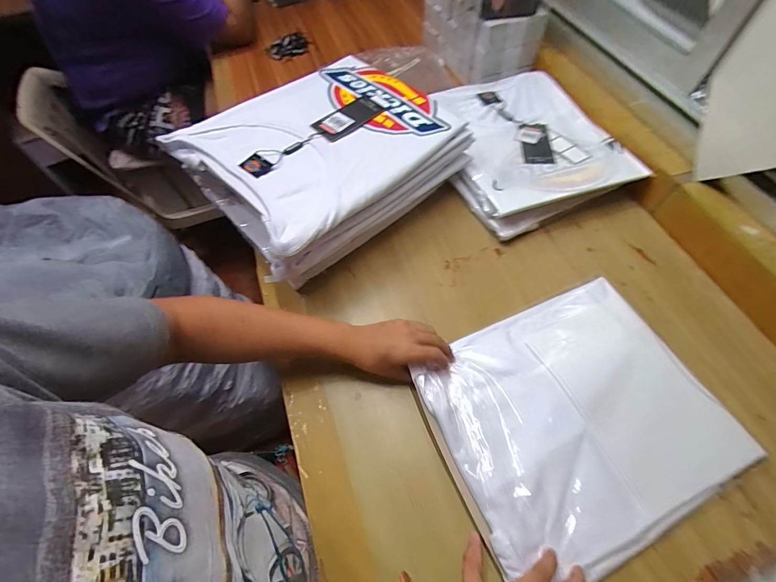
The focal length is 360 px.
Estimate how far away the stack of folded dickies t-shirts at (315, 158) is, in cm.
54.9
